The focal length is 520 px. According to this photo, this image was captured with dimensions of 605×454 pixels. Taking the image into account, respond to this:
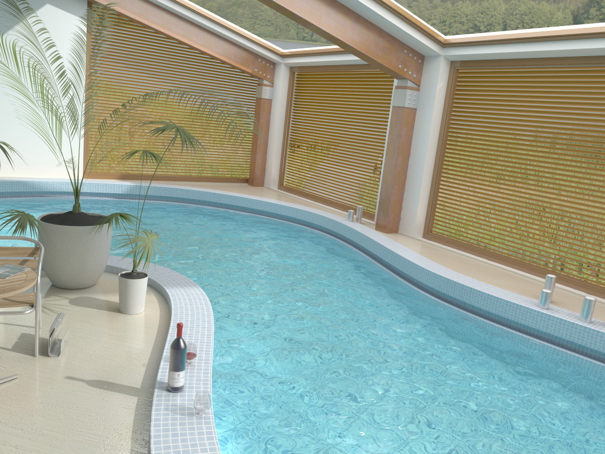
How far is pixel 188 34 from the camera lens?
11513mm

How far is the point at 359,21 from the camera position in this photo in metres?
7.92

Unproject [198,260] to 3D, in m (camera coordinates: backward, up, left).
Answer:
(-7.24, -0.47, 1.43)

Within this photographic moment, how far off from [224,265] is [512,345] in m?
3.73

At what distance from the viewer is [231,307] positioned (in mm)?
5672

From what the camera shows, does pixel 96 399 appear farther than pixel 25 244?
No

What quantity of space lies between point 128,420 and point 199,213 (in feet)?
25.2

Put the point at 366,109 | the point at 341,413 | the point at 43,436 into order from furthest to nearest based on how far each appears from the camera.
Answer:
1. the point at 366,109
2. the point at 341,413
3. the point at 43,436

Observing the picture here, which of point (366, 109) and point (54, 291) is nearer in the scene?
point (54, 291)

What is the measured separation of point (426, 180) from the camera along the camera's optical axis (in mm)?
8959

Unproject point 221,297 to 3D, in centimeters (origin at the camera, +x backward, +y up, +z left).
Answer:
(-594, -79, 91)

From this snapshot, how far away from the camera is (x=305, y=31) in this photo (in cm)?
1741

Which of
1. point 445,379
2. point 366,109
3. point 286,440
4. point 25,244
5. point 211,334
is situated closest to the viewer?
point 286,440

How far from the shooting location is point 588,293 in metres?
6.83

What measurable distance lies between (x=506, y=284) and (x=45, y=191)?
28.2 feet

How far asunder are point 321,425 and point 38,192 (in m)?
8.72

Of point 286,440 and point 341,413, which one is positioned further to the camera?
point 341,413

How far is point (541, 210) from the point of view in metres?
7.60

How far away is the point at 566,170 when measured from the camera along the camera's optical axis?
7.30m

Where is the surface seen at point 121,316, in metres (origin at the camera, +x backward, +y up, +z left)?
(-4.47, -0.76, 1.54)

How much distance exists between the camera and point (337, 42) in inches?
315

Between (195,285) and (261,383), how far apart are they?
1458 millimetres

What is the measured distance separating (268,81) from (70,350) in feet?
33.3
